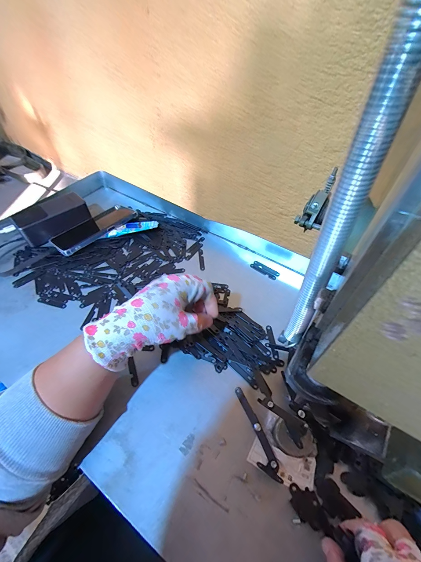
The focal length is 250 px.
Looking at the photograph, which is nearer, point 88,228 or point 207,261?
point 207,261

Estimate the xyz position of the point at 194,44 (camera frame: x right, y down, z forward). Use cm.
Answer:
(-7.2, -103.3, 108.5)

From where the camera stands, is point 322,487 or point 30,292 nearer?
point 322,487

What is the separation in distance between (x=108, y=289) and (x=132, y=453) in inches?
9.48

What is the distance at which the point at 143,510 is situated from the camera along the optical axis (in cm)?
24.5

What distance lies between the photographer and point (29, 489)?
0.227 metres

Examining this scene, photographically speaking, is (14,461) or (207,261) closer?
(14,461)

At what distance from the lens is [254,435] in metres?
0.285

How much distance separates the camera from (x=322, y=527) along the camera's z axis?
23.4cm

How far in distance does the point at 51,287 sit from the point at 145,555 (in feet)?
1.378

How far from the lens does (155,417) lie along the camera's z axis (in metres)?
0.296

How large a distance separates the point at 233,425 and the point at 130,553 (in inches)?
10.34

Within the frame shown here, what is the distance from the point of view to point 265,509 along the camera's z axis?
24.4 cm

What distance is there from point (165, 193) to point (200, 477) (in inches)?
61.78

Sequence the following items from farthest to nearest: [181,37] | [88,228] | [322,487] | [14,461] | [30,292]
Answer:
[181,37] → [88,228] → [30,292] → [322,487] → [14,461]

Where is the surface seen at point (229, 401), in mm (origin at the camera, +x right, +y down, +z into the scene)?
(24, 149, 307)

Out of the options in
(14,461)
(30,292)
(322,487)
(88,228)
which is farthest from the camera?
(88,228)

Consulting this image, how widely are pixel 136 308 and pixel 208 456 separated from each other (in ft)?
0.592

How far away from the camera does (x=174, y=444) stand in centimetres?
27.8

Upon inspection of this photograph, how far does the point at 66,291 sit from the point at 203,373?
268mm

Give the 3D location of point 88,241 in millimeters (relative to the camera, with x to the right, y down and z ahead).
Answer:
(-230, -75, 470)

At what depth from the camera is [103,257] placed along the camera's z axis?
46.5 cm

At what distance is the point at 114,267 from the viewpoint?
0.452m
